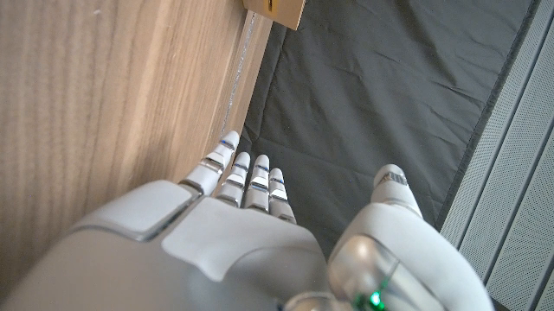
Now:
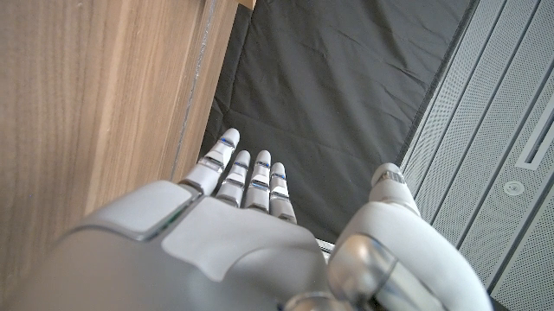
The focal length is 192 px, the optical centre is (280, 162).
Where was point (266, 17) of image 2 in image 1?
[297, 43]
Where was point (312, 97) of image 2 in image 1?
[348, 121]
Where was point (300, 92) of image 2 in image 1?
[334, 116]
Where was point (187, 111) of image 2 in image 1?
[219, 141]
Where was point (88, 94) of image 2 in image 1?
[105, 135]
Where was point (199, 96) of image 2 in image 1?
[231, 125]
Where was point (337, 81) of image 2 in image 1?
[375, 103]
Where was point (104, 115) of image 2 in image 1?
[125, 159]
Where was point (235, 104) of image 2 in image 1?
[265, 132]
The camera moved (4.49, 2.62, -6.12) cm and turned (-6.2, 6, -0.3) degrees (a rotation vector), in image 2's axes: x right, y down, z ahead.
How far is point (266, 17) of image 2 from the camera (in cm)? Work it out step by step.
In image 1: (297, 43)
Lens distortion: small, but non-square pixels can throw off triangulation
Depth by eye ≈ 66.4 cm
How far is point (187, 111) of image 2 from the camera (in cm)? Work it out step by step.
In image 1: (219, 141)
Lens distortion: small
Corrected for the turn = (219, 141) rotated by (6.2, -6, 0.3) degrees = (195, 118)
Shift in x = 195 − 187 = 8 px, too small to triangulate
Depth by eye ≈ 43.2 cm
